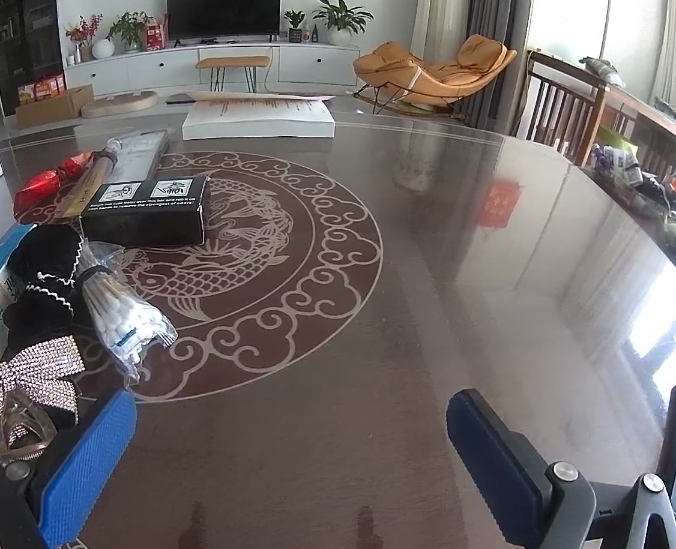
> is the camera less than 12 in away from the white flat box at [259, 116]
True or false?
false
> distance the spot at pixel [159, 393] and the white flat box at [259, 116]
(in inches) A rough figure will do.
16 in
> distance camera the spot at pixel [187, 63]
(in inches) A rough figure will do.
91 in
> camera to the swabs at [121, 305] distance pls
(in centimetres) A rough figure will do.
17 cm
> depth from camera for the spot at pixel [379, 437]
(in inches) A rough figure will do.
7 in
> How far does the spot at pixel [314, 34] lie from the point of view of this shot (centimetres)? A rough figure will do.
248 cm
